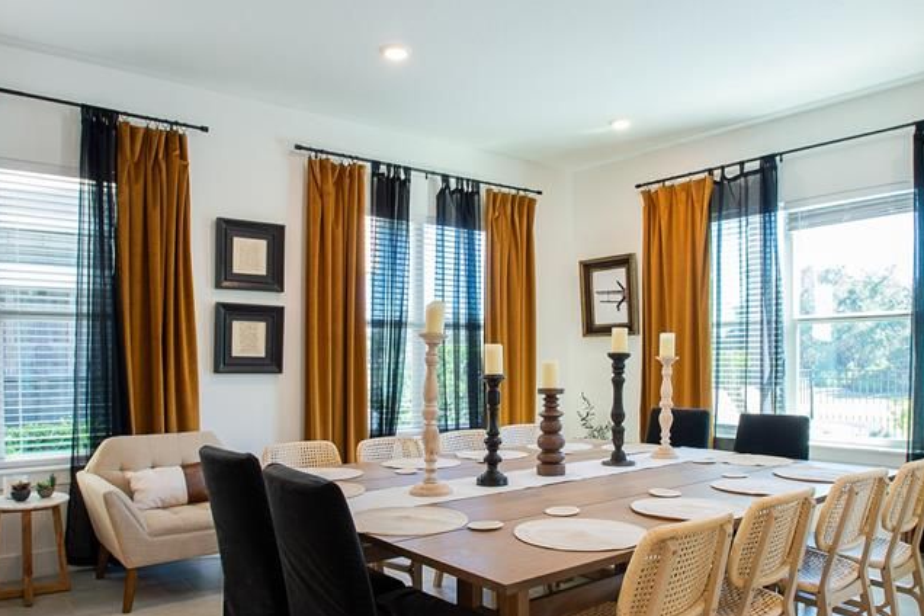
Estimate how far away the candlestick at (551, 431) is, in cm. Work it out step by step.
Edge pixels: (551, 387), (550, 476)
True size ≈ 37.7 cm
Size in the image = √((551 − 550)² + (476 − 387)²) = 89 px
Focal length ≈ 720 px
Distance from the camera = focal length × true size / size in the image = 720 × 37.7 / 89 = 305.0 cm
